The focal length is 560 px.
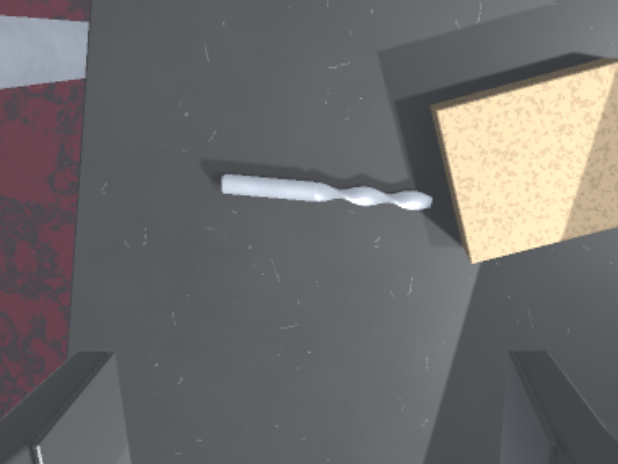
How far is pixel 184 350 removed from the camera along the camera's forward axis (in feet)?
1.347

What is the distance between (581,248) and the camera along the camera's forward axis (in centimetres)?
36.1

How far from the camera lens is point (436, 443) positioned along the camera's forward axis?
0.419 metres

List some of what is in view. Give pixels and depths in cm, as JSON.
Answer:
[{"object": "box", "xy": [544, 158], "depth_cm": 31.5}]

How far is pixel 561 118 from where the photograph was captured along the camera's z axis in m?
0.307

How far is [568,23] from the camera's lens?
1.042ft

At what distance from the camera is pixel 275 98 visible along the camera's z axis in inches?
13.71
